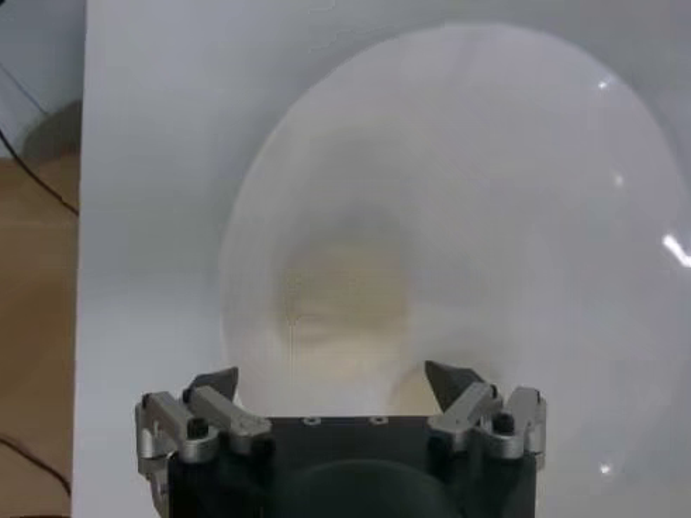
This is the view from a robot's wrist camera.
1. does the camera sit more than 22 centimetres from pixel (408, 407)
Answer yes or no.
yes
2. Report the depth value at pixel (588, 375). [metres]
~0.328 metres
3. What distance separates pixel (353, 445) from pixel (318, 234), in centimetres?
~14.6 centimetres
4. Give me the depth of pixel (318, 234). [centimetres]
~27.8 centimetres
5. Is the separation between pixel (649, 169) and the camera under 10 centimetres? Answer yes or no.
no
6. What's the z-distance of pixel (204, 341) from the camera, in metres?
~0.275 metres
